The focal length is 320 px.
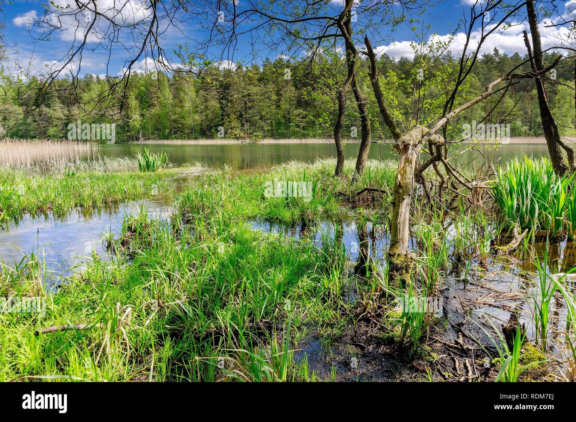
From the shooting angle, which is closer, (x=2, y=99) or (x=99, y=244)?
(x=2, y=99)

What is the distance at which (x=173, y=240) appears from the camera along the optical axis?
4688 millimetres

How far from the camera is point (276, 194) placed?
320 inches

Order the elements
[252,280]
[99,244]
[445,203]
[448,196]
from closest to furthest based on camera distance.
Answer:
[252,280] → [99,244] → [445,203] → [448,196]

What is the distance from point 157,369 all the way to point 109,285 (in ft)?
3.94

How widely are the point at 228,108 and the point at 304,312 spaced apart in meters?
48.4

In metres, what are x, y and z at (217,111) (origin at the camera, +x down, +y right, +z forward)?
(-15.56, -11.03, 49.62)

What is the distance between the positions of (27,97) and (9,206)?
560 cm

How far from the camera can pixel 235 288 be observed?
11.1 ft

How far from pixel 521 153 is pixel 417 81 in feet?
58.6

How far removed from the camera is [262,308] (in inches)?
119

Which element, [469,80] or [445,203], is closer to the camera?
[445,203]

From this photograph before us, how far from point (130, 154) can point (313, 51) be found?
23699 mm

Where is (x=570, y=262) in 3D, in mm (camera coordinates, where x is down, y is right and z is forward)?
(661, 3625, 4086)

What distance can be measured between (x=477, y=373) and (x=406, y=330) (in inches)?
20.8

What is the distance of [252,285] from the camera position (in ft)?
10.7

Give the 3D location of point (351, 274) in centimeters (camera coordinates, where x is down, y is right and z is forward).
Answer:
(79, 79, 396)

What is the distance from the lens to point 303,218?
6812mm

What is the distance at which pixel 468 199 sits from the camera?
6129 millimetres

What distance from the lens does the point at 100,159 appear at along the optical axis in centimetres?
1547

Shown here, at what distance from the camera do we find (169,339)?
2494 millimetres

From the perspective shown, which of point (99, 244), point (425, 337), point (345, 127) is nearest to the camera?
point (425, 337)

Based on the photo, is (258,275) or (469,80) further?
(469,80)
